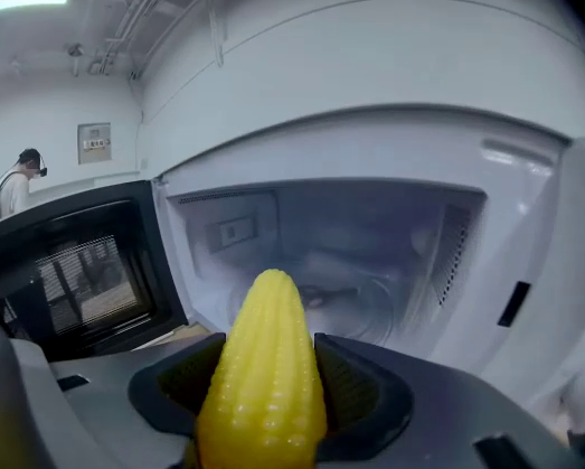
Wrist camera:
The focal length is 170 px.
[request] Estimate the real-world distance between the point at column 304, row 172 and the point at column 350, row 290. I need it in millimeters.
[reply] Straight line: 249 mm.
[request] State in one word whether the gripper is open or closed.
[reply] Closed
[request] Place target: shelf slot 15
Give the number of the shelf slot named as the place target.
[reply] Slot 15
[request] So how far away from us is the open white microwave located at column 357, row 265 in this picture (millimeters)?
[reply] It's 346 mm away.
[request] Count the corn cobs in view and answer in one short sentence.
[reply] There is one corn cob.
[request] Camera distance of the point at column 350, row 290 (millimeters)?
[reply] The depth is 279 mm.
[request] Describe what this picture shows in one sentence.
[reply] A gripper holds a yellow corn cob in front of a white microwave with its door open, and a person wearing a dark cap is in the background on the left.
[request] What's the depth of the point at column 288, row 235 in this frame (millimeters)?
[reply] Roughly 418 mm from the viewpoint.
